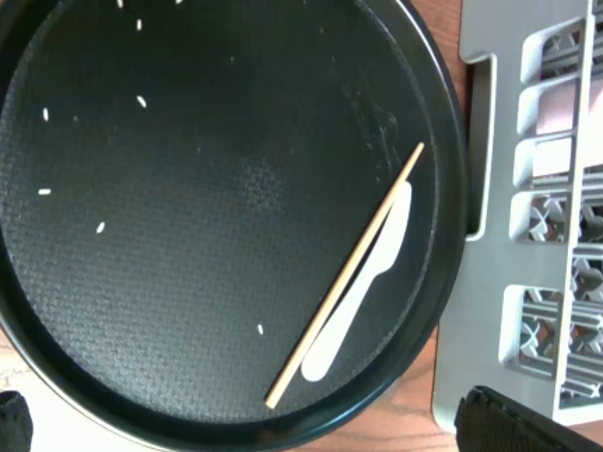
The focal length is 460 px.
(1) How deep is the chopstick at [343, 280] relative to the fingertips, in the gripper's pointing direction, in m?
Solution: about 0.228 m
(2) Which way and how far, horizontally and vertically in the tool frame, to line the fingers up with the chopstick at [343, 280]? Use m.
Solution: right: 0.074 m; down: 0.097 m
